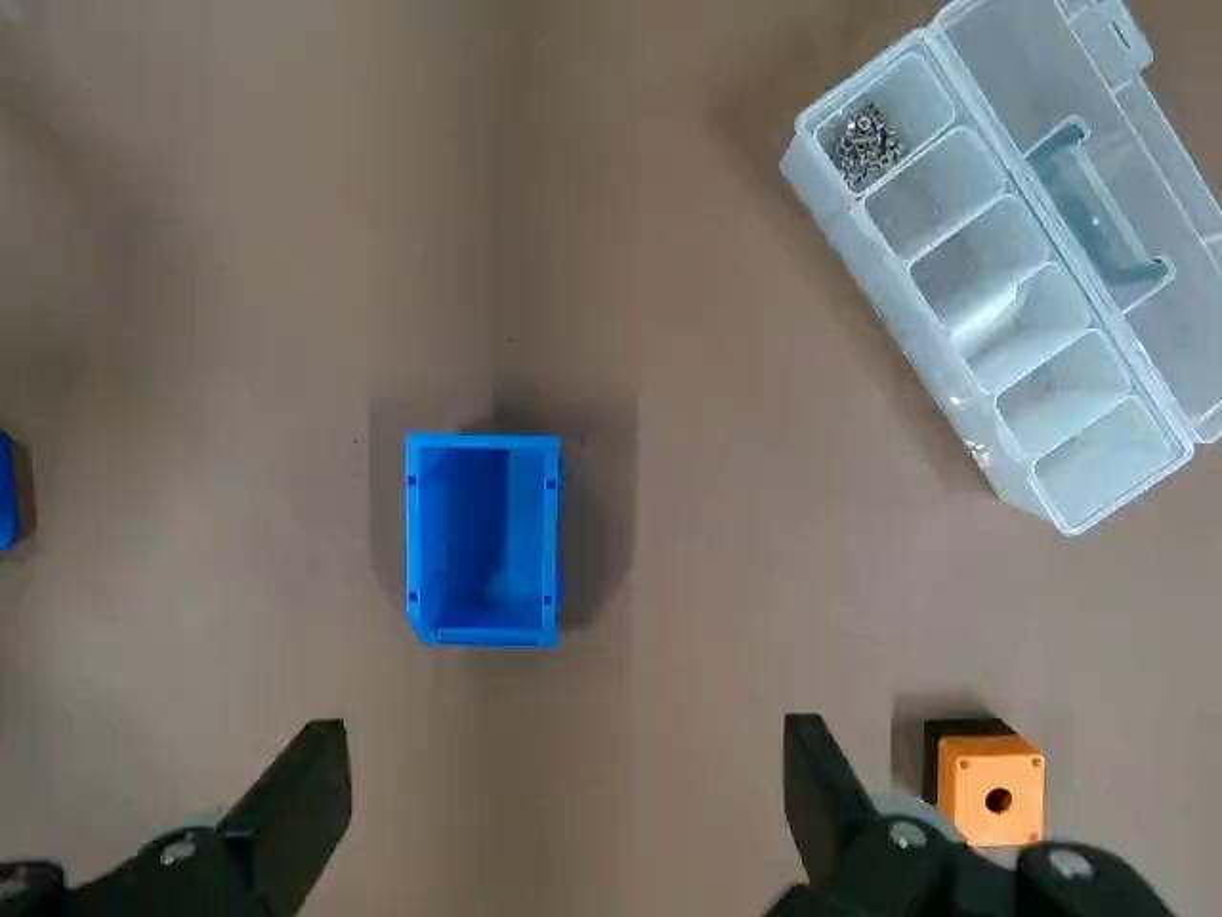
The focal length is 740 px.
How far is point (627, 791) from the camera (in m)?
0.652
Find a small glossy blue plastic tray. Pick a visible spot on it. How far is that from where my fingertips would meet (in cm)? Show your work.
Where the fingertips would meet: at (573, 721), depth: about 15.6 cm
Small glossy blue plastic tray: at (482, 491), depth: about 61.7 cm
Ahead = object depth - fingertip depth = 61.7 - 15.6 = 46.1 cm
Right of the fingertips: about -10.1 cm
Down from the fingertips: about -3.0 cm
Distance = sqrt(ahead^2 + right^2 + down^2) = sqrt(46.1^2 + (-10.1)^2 + (-3.0)^2) = 47.3 cm
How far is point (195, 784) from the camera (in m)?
0.658
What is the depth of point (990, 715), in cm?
63.8
